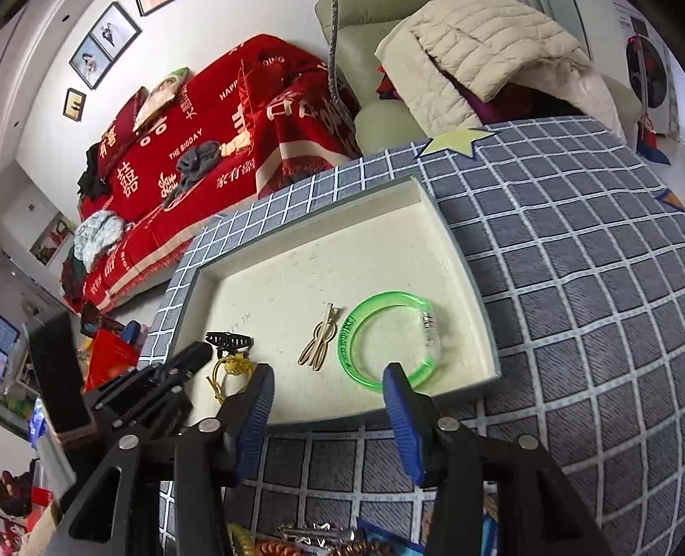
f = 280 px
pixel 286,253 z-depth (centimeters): 33
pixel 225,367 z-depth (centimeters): 24
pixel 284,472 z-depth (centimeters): 17
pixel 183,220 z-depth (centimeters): 113
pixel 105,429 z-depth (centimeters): 10
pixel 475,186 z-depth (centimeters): 27
